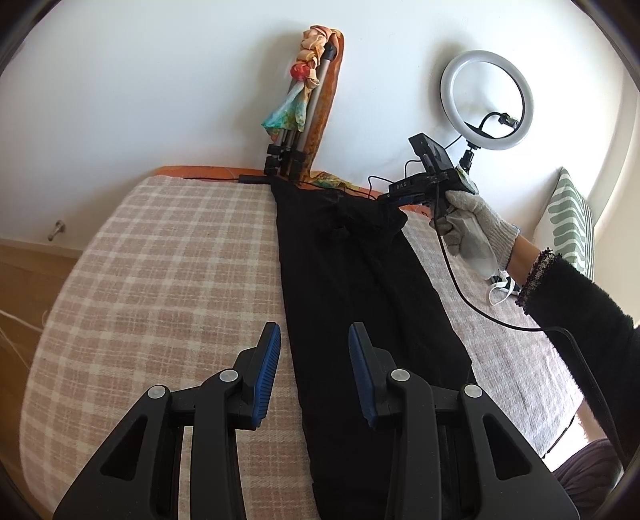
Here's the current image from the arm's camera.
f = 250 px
[request] Find the real distance, not the image one, between the point at (472,277) and the point at (437,71).
[reply] Approximately 16.5in.
[request] Need depth of the point at (383,378) from the camera.
[reply] Approximately 3.0in.
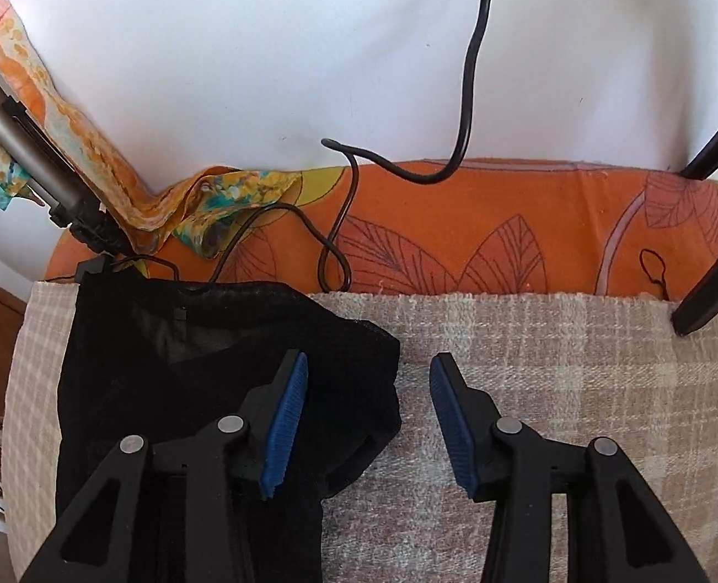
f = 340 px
[request] Find the real distance, not the image one, between the point at (471,191) and the point at (456,341).
[reply] Approximately 3.4in.
[request] Need depth of the point at (471,401) from the camera.
[reply] Approximately 3.3in.
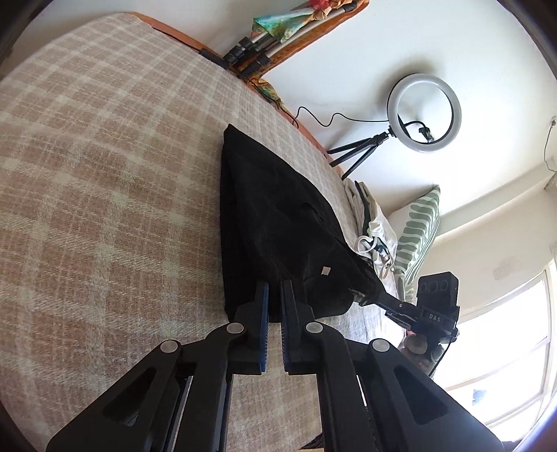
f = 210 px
[request] Find the real distance, not the image one, between the point at (410,86) and the point at (382,350).
[reply] Approximately 23.8in.
[request] Need depth of the point at (368,243) from the camera.
[reply] Approximately 17.6in.
